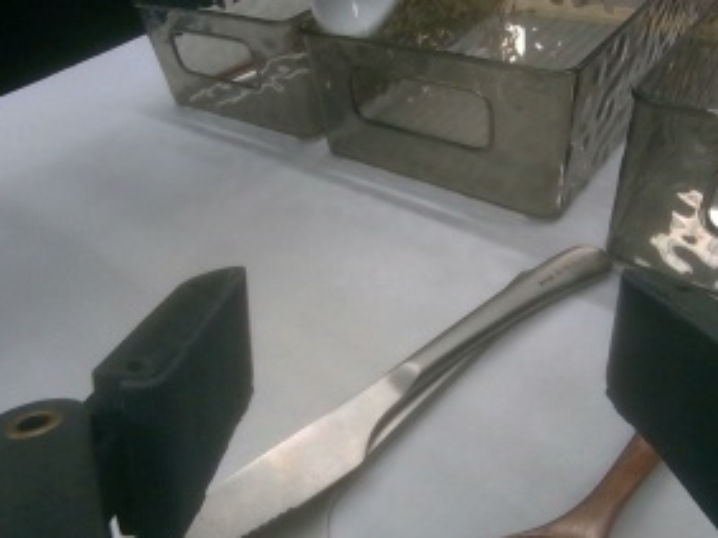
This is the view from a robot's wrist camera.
the wooden spoon at (572, 536) observed depth	151 mm.
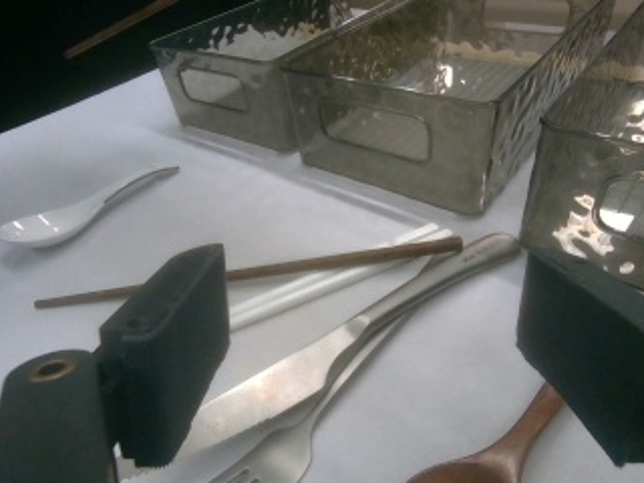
the steel knife at (331, 357) observed depth	211 mm.
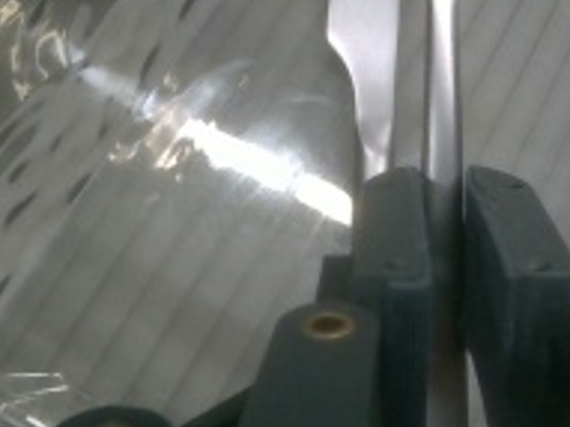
the spot at (117, 153) observed depth	185 mm.
